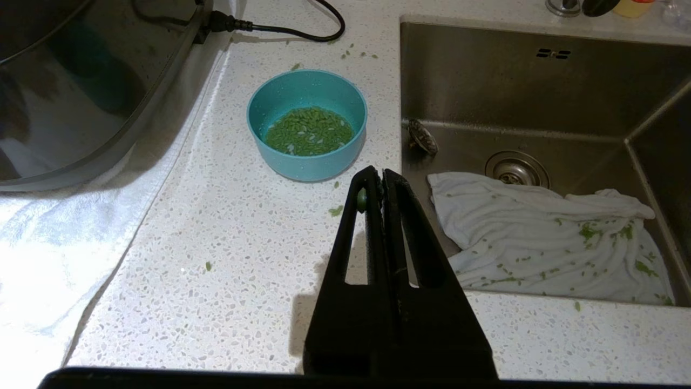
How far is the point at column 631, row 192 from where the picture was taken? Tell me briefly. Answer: Estimated at 55.7 cm.
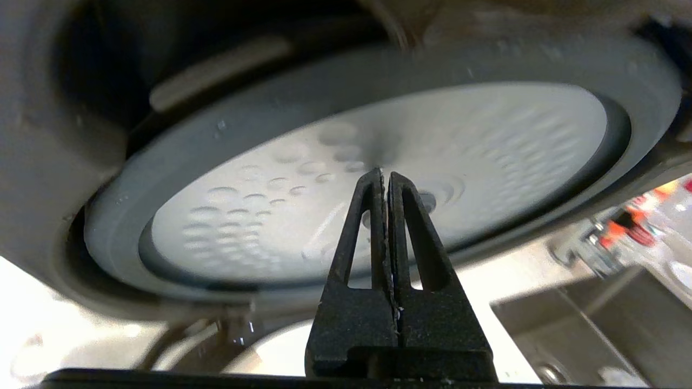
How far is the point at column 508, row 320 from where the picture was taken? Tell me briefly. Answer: Estimated at 55.3 cm.
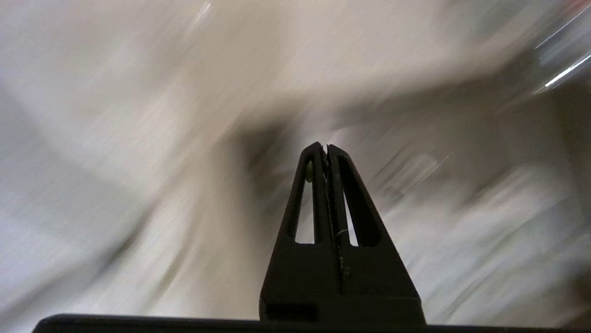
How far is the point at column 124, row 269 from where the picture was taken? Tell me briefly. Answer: Estimated at 19.9 cm.
